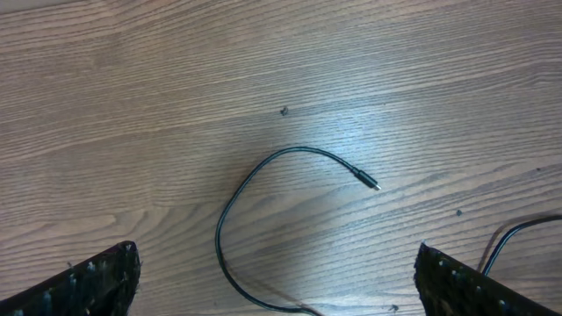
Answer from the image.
> Estimate the distance between the camera and the spot at pixel 17,163. I need it in centimeters. Leave out the unit.
33.5
> Distance of the spot at pixel 459,100 from the lens? I need it in centimeters. Leave out the unit.
30.5
> please estimate depth for the spot at pixel 347,104
I need it in centimeters. Leave out the unit.
31.2
> At what distance from the camera does the spot at pixel 378,296 appear? I need it in centimeters. Leave out the unit.
30.8
> Could you check if the spot at pixel 91,136 is closer to the camera than 60 cm? True or false?
true
> Depth reading at the spot at pixel 335,45? I need it in centimeters. Leave out the unit.
31.4
> From where this photo was taken, how far away is the spot at pixel 538,174? I need it in centimeters. Leave out the unit.
29.9
